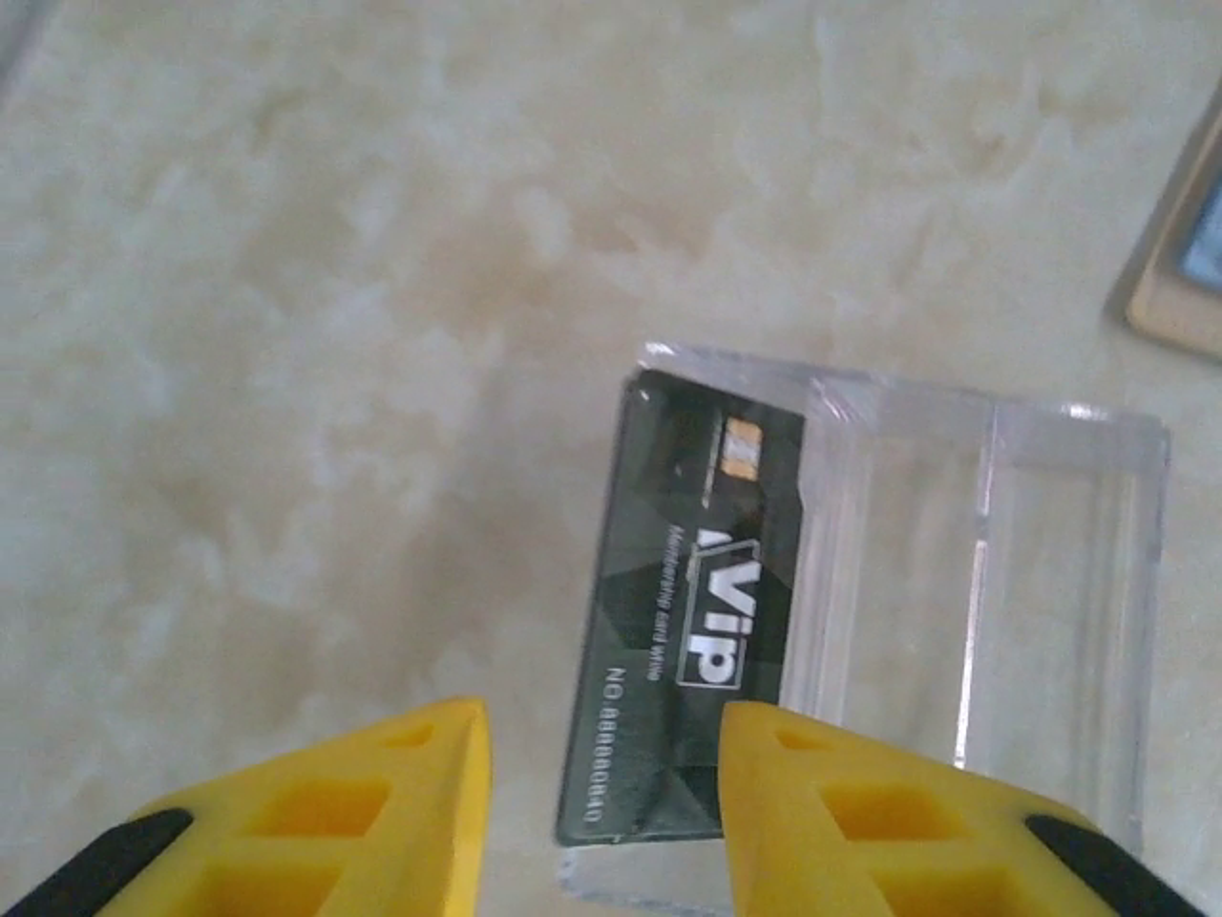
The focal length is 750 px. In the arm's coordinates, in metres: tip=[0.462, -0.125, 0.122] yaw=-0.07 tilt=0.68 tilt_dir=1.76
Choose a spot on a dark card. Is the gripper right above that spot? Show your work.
Dark card: at (684, 631)
Spot straight below the gripper: (652, 701)
Gap right in the picture ≈ 0.005 m
Gap up in the picture ≈ 0.012 m
Picture right, in the arm's axes = (cos(yaw), sin(yaw)) = (cos(-0.07), sin(-0.07)) = (0.998, -0.070)
Picture up, in the arm's axes = (-sin(yaw), cos(yaw)) = (0.070, 0.998)
Move = gap right · picture right + gap up · picture up = 0.005 · (0.998, -0.070) + 0.012 · (0.070, 0.998) = (0.006, 0.012) m
New position = tip + move = (0.462, -0.125) + (0.006, 0.012) = (0.468, -0.113) m
Distance to move = √(0.006² + 0.012²) = 0.013 m
Lined up (within 0.02 m)? 0.013 < 0.02, so yes
